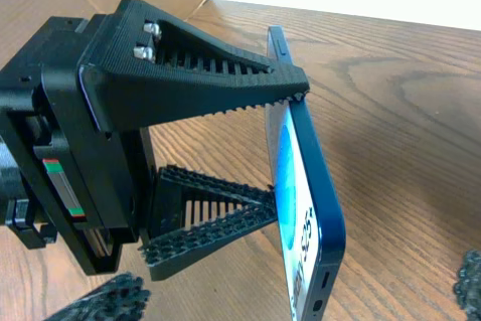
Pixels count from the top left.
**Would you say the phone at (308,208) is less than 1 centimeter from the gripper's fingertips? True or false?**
False

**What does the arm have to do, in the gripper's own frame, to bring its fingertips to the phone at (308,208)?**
Right by 0.007 m, up by 0.021 m and forward by 0.012 m

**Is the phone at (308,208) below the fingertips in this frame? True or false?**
False

